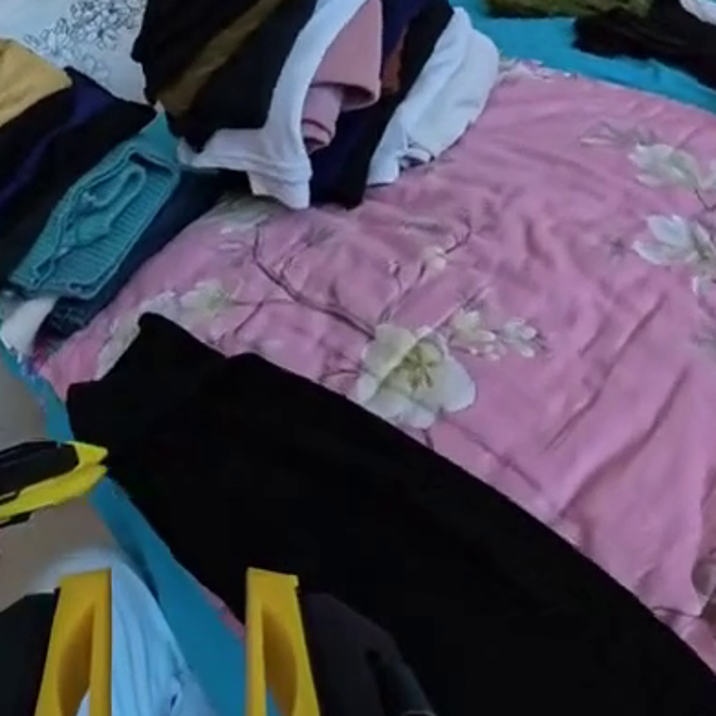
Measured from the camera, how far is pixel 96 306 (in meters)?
0.57

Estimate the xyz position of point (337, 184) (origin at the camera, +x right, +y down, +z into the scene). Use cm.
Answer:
(-1.2, -17.9, 54.7)

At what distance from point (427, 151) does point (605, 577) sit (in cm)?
45.9

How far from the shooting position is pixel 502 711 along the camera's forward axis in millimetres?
214

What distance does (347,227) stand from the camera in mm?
528

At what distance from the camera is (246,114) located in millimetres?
496

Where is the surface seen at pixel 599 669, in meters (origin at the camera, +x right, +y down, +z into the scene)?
(0.134, 0.136, 0.223)

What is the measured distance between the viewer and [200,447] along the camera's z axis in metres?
0.37

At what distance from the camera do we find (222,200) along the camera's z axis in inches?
25.87

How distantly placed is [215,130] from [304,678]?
0.56m

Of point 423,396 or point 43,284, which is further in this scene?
point 43,284

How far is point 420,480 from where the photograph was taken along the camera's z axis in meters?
0.31

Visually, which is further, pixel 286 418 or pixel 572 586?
pixel 286 418

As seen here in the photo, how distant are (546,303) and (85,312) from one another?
1.567ft

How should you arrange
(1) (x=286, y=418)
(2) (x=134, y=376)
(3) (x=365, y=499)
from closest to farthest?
(3) (x=365, y=499) → (1) (x=286, y=418) → (2) (x=134, y=376)

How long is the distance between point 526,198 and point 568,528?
322mm

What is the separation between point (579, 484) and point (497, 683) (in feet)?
0.42

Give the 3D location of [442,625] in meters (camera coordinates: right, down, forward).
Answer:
(0.051, 0.131, 0.247)

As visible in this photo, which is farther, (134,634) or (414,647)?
(134,634)

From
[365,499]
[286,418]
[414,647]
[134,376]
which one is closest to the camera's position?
[414,647]

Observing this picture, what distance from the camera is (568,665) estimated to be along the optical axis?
22.6 centimetres

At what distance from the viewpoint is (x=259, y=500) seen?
0.32m

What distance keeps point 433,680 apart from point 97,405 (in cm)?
37.7
